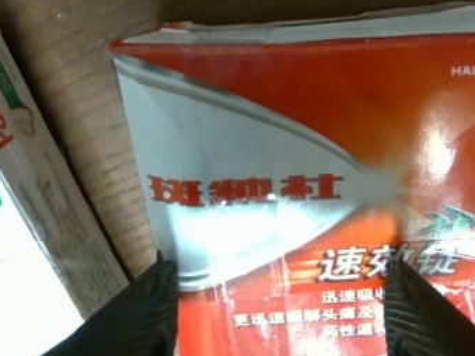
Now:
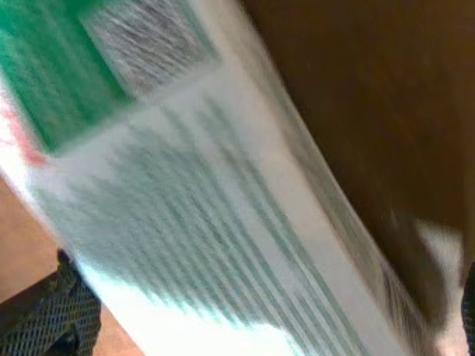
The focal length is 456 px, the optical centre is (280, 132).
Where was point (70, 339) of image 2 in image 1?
on the gripper
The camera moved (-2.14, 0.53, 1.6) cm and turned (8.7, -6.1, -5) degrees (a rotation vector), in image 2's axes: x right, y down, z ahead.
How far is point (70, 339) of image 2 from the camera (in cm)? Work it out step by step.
Same point in image 1: it moves with the camera, so can't triangulate
Depth ~ 8.1 cm
